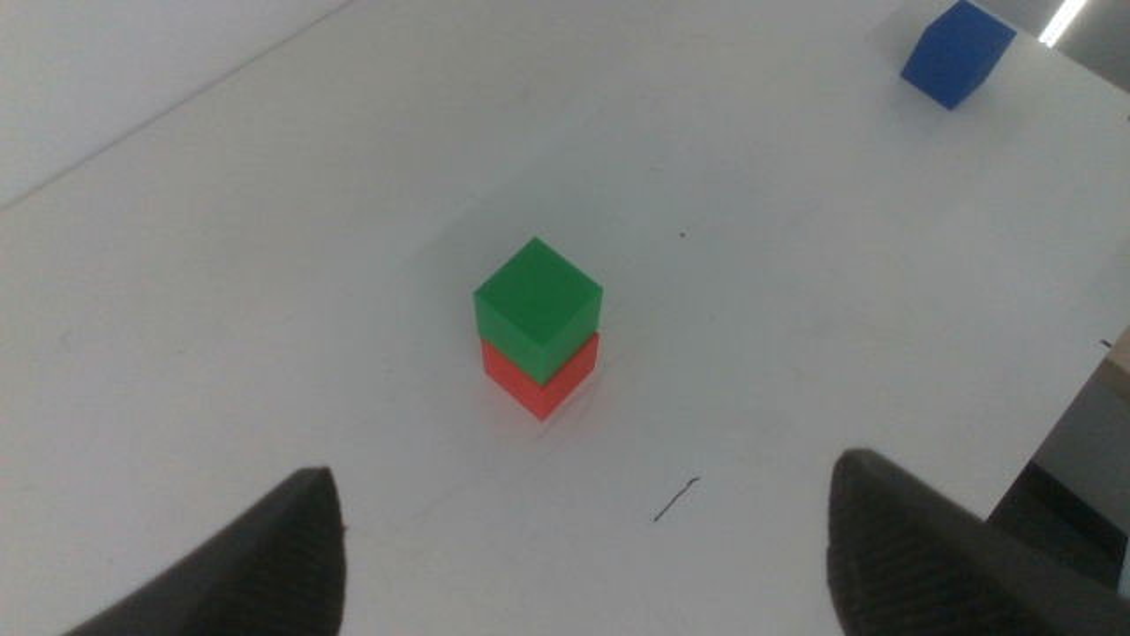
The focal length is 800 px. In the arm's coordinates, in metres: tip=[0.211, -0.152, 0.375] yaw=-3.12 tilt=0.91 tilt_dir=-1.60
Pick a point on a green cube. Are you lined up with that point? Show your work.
Green cube: pixel (539, 297)
Going straight down, the gripper lands: below the image
Offset right in the image ≈ -0.005 m
Offset up in the image ≈ 0.189 m
Image right, in the arm's axes = (cos(yaw), sin(yaw)) = (cos(-3.12), sin(-3.12)) = (-1.000, -0.022)
Image up, in the arm's axes = (-sin(yaw), cos(yaw)) = (0.022, -1.000)
Move = offset right × image right + offset up × image up = -0.005 × (-1.000, -0.022) + 0.189 × (0.022, -1.000) = (0.009, -0.189) m
Goal = tip + move = (0.211, -0.152) + (0.009, -0.189) = (0.220, -0.341) m
Length of the move = √(0.009² + (-0.189)²) = 0.189 m
Lined up (within 0.02 m)? 0.189 ≥ 0.02, so no
